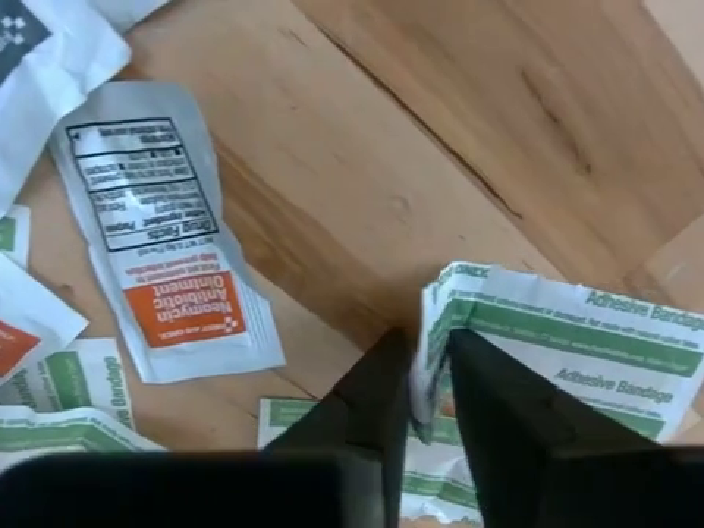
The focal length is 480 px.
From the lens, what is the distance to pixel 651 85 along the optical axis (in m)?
0.07

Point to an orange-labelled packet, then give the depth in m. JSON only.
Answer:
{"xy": [162, 233], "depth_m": 0.070}

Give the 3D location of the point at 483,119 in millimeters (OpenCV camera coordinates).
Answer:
(19, -21, 67)

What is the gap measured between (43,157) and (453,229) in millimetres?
58

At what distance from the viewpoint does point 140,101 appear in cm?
6.3

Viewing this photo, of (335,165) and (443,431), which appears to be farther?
(443,431)

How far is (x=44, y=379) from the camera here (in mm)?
79

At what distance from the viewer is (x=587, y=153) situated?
0.230 feet

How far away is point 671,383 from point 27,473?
10.1 centimetres

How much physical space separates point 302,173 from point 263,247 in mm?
13

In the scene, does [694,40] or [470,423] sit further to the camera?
[470,423]

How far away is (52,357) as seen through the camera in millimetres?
79

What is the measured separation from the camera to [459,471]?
103mm

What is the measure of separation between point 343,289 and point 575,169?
0.133ft

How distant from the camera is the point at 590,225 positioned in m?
0.07

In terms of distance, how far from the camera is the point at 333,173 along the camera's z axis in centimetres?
6.7

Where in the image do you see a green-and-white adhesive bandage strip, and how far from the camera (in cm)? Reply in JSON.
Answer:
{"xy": [572, 345], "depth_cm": 8.5}

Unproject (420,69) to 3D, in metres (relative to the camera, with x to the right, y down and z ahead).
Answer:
(0.009, -0.026, 0.063)
